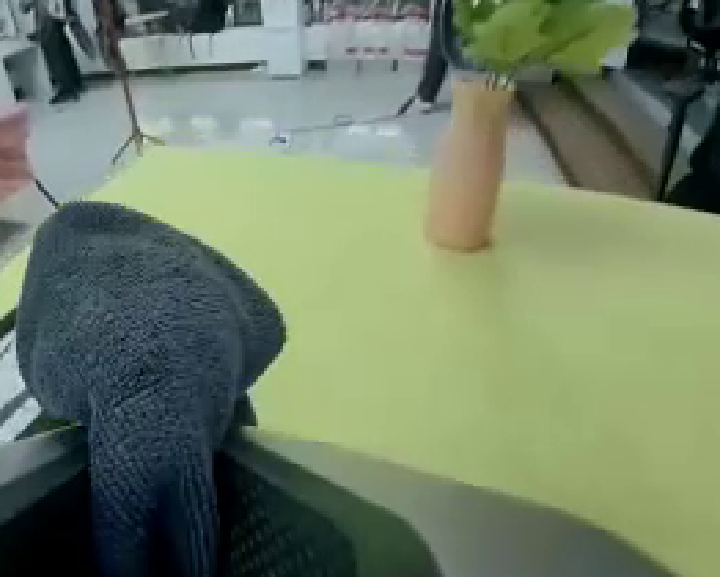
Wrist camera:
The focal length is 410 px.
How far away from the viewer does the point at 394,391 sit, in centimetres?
~27.9 centimetres

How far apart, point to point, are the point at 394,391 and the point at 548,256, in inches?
~8.0 inches

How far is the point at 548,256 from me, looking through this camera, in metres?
~0.392 metres

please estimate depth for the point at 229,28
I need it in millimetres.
~3399 millimetres

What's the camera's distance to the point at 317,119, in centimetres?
~265.4 centimetres

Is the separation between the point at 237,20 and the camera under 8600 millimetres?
yes

